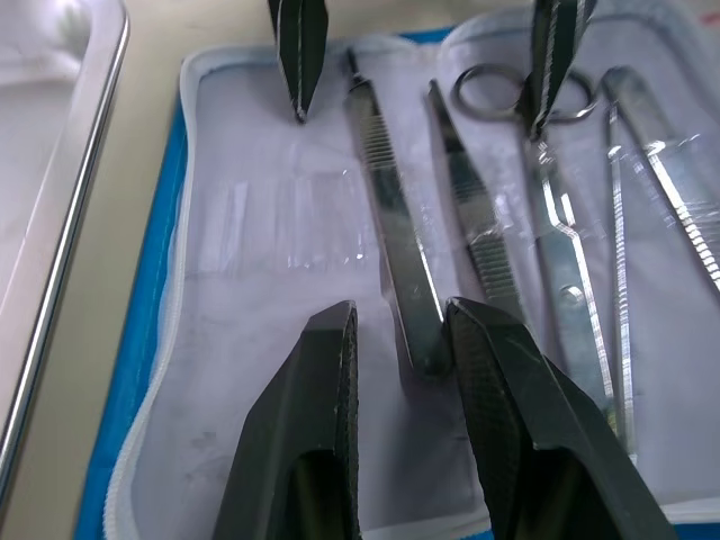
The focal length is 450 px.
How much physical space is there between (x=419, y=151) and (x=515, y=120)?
3.2 cm

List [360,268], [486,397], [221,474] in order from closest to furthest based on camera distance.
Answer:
1. [486,397]
2. [221,474]
3. [360,268]

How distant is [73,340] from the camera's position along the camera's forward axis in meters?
0.113

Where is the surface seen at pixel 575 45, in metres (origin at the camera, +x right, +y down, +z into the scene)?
(0.060, -0.063, 0.123)

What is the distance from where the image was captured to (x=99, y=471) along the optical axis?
0.305 feet

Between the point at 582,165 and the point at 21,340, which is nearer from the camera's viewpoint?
the point at 21,340

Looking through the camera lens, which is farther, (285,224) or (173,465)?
(285,224)

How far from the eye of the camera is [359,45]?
0.160 meters

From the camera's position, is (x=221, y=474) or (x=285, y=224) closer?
(x=221, y=474)

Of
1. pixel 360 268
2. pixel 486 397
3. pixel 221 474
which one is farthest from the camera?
pixel 360 268

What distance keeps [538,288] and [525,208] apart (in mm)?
26

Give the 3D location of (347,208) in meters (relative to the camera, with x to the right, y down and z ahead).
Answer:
(-0.004, -0.017, 0.127)

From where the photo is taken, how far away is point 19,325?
93mm

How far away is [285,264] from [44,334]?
0.185 ft

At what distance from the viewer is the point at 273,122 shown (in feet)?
0.478

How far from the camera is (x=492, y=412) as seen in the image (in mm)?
68

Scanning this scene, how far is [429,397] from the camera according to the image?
0.315 ft

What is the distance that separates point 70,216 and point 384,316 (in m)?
0.081

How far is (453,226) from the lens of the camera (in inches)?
4.68

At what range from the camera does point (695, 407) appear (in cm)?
9.4

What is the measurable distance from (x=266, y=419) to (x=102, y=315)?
0.076 m

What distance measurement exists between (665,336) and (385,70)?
0.117 meters

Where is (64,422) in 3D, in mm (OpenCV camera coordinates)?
(-69, 36, 102)
